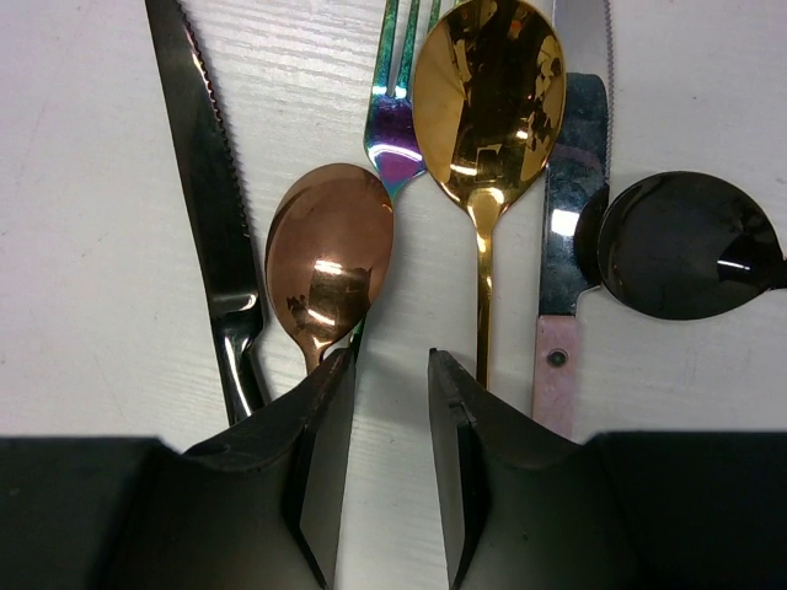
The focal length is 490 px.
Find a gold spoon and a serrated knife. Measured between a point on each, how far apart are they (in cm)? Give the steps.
Gold spoon: at (328, 245), depth ≈ 14.0 cm
Serrated knife: at (205, 165), depth ≈ 15.1 cm
Gap in the image plane ≈ 4.8 cm
Depth gap = 15.1 - 14.0 = 1.1 cm
Straight-line distance = sqrt(gap in the image plane^2 + depth gap^2) = sqrt(4.8^2 + 1.1^2) = 4.9 cm
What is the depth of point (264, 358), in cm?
16.3
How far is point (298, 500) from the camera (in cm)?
7.2
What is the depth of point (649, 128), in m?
0.132
